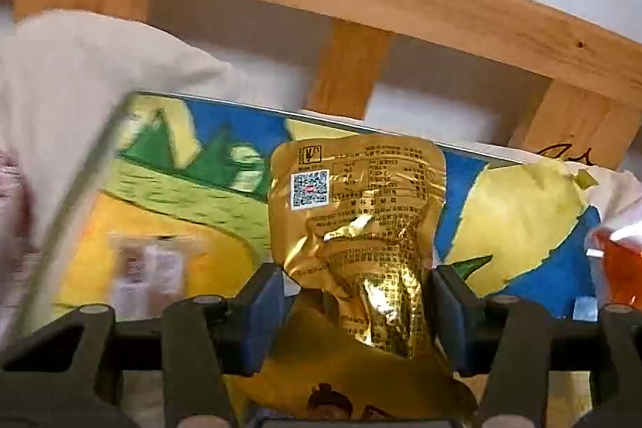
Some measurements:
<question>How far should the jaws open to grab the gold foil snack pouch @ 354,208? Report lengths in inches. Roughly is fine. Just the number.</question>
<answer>2</answer>
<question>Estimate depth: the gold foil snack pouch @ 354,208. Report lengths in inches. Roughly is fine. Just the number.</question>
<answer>6</answer>
